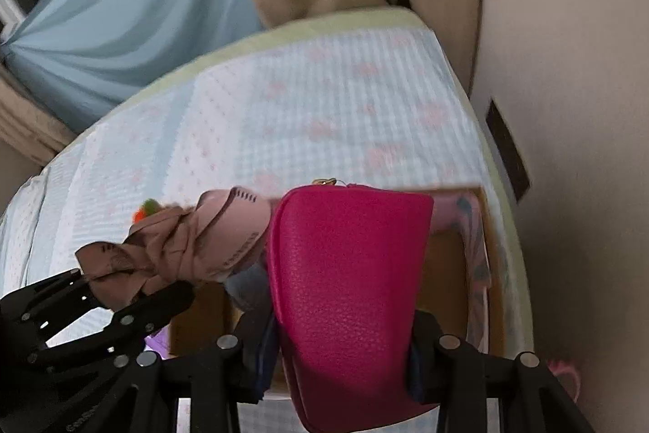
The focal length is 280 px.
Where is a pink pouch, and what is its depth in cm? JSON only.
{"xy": [348, 294], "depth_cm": 8.3}
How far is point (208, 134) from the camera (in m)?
0.480
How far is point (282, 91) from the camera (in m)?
0.471
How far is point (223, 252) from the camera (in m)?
0.142
